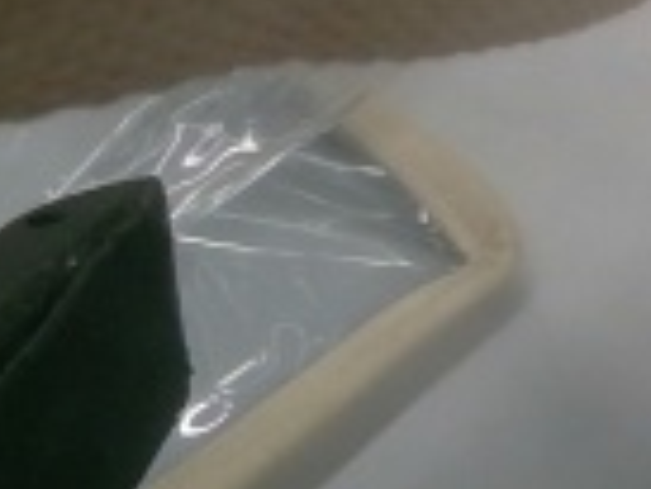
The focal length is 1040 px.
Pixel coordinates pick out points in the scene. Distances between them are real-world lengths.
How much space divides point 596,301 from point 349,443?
0.167 ft

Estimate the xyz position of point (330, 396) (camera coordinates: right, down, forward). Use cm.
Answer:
(0.1, 2.2, 15.7)

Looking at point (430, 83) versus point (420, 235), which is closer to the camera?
point (420, 235)

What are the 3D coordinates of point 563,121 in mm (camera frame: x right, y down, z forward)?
(48, -25, 206)

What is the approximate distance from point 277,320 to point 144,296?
8.6cm

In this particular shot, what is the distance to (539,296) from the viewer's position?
0.180 metres

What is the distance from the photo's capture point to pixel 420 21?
6.9 centimetres

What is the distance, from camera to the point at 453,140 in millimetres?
202

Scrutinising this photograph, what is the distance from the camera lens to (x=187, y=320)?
172 millimetres

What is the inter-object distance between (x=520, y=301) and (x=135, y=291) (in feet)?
0.346

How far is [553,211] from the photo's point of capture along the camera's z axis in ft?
0.627

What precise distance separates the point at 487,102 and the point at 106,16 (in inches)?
6.47

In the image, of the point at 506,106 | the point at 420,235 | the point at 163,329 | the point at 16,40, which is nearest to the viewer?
the point at 16,40

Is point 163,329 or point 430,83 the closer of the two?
point 163,329

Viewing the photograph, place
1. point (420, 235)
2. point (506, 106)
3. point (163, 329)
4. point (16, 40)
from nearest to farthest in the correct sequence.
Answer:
point (16, 40) → point (163, 329) → point (420, 235) → point (506, 106)

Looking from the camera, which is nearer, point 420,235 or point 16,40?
point 16,40

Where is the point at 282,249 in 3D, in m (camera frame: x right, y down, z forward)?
(-0.006, 0.001, 0.180)

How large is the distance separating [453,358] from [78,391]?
0.101m

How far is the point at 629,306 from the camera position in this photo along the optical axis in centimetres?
17.8

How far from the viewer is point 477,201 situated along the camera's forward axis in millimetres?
183

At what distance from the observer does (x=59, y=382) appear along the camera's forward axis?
7.6cm

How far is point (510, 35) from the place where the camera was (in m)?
0.077
